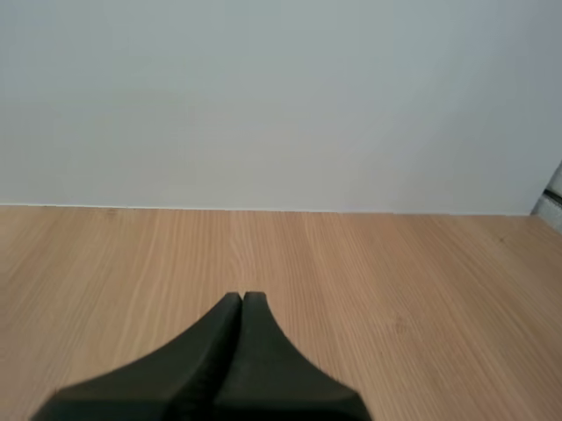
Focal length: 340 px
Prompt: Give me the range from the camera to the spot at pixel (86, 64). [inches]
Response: It's roughly 11 inches from the lens.

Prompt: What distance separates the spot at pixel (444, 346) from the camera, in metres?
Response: Roughly 0.27 metres from the viewpoint.

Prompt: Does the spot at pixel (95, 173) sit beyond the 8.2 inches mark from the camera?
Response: yes

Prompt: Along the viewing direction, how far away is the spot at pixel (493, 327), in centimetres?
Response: The depth is 29 centimetres.

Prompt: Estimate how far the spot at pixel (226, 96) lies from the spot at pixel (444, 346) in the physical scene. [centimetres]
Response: Somewhere around 29 centimetres.

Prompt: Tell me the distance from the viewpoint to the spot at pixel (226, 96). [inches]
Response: It's 13 inches away.

